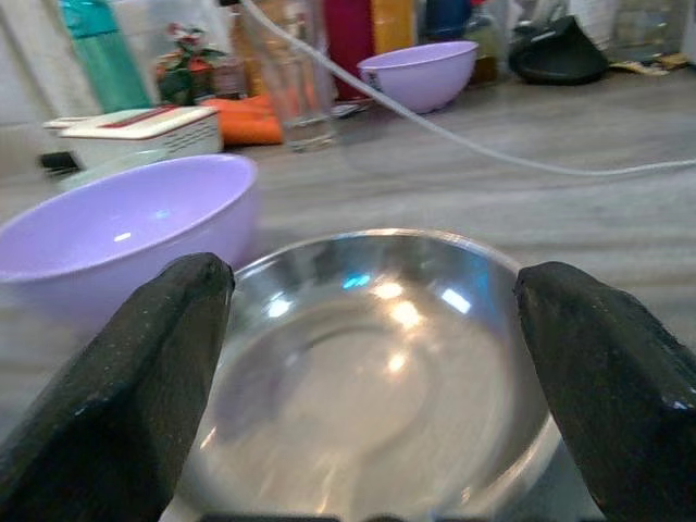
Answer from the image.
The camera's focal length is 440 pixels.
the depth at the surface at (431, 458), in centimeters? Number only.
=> 14.1
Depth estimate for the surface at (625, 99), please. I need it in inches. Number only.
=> 16.8
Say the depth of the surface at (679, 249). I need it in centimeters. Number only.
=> 21.4
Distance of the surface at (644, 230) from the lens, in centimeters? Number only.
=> 23.4
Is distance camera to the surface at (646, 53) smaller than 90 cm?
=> yes
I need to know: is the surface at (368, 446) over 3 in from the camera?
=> yes
